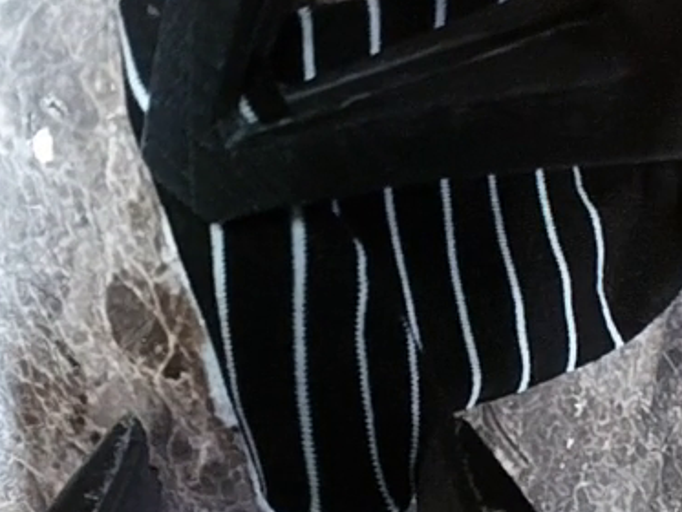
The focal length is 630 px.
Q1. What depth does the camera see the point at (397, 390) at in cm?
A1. 11.4 centimeters

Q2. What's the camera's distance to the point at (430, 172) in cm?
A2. 6.6 centimeters

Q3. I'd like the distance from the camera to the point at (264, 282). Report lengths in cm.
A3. 10.1 centimeters

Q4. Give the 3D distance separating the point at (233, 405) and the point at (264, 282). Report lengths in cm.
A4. 2.3 centimeters

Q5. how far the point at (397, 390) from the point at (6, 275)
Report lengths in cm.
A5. 7.1 centimeters

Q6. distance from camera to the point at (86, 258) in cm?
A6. 9.3 centimeters

